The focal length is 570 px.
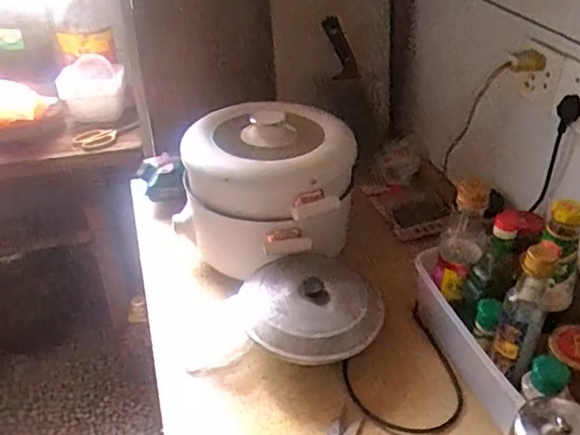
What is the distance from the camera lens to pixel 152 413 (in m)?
1.63

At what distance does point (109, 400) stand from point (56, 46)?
0.98 meters

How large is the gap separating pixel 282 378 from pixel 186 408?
0.419 feet

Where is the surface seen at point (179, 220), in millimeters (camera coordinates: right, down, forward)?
(-180, 5, 947)

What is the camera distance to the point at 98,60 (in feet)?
5.05

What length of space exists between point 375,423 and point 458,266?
0.775 feet

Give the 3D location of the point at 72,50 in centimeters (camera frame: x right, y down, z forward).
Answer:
(-60.3, -46.5, 162.7)

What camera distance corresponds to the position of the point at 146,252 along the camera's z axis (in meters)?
1.04

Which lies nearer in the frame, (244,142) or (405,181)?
(244,142)

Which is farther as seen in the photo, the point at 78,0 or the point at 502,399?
the point at 78,0

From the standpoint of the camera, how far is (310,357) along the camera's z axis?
0.72m

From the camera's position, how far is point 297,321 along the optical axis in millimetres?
730

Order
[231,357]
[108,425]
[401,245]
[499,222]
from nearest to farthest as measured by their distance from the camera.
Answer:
[499,222], [231,357], [401,245], [108,425]

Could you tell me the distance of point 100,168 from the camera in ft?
4.89

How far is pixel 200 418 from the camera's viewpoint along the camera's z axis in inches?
28.53

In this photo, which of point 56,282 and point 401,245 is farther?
point 56,282

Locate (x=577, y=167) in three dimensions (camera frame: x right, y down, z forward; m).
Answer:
(0.385, -0.067, 0.740)

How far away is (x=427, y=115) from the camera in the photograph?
1.13m

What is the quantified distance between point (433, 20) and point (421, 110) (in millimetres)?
170

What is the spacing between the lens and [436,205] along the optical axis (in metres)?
1.03

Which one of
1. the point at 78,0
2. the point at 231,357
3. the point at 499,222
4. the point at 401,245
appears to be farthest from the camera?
the point at 78,0

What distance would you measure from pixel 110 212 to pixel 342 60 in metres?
0.78

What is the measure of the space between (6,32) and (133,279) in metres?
0.70
